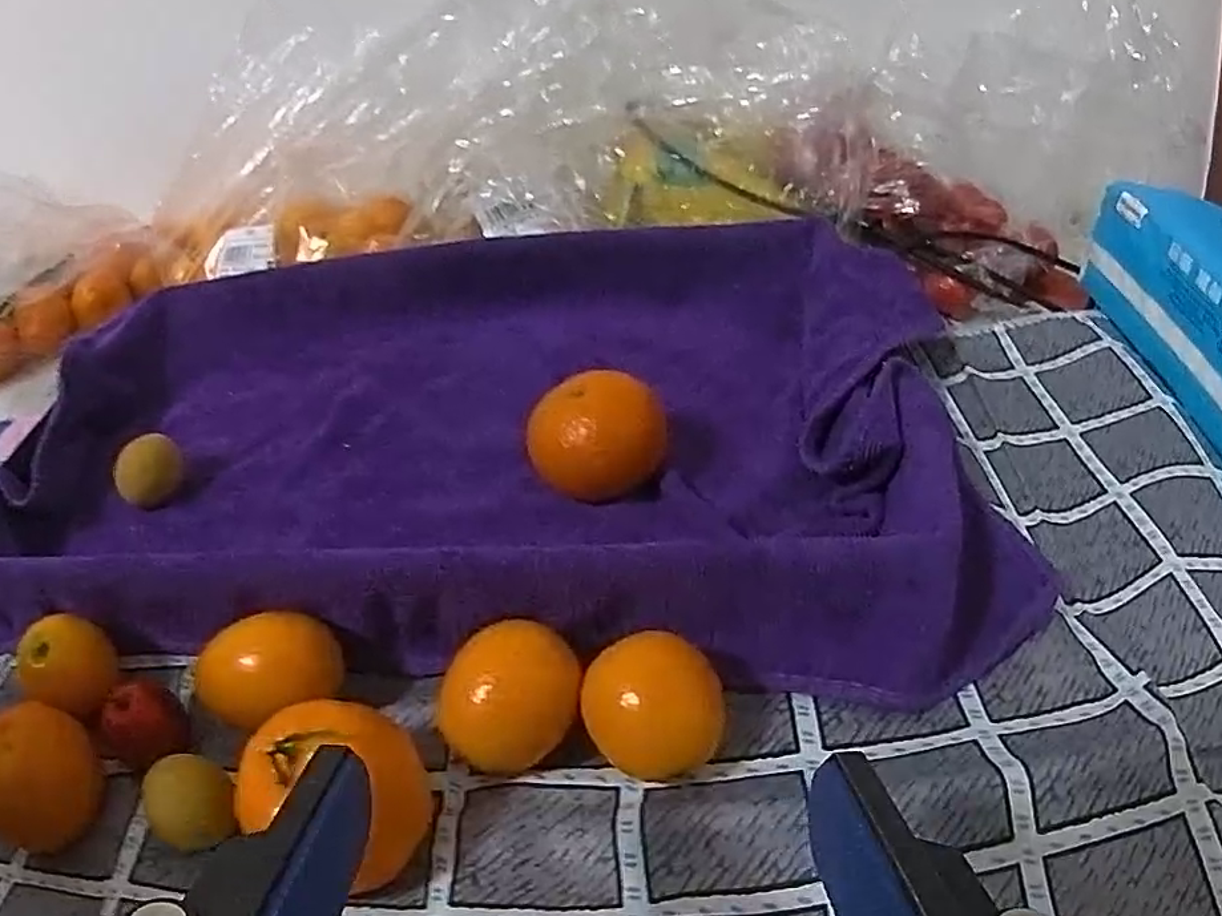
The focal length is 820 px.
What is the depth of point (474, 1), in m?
0.37
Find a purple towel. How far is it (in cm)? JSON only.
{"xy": [346, 412], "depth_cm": 30.7}
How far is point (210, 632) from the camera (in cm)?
21.3
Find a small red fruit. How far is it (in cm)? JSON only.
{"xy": [140, 730], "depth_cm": 19.0}
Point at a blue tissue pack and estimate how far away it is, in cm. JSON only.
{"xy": [1204, 310], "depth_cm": 22.6}
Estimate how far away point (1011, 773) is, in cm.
16.0
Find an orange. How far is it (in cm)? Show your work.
Position in the image: (649, 694)
Opposite edges: (621, 641), (685, 771)
Size in pixels = sqrt((685 - 621)^2 + (771 - 641)^2) = 145 px
True size: about 3.2 cm
Depth = focal length * true size / size in pixels = 820 * 3.2 / 145 = 18.1 cm
